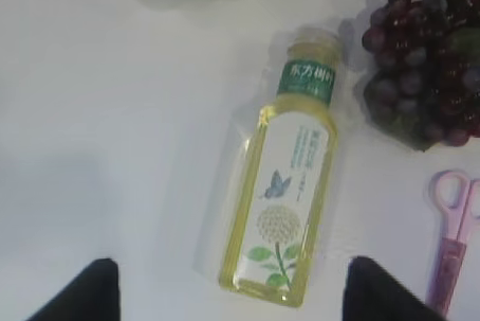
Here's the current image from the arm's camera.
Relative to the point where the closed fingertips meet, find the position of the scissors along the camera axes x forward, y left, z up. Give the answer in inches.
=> 11.5, -7.3, -0.7
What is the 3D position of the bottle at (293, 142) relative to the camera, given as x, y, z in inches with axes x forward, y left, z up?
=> 14.2, -1.9, 0.4
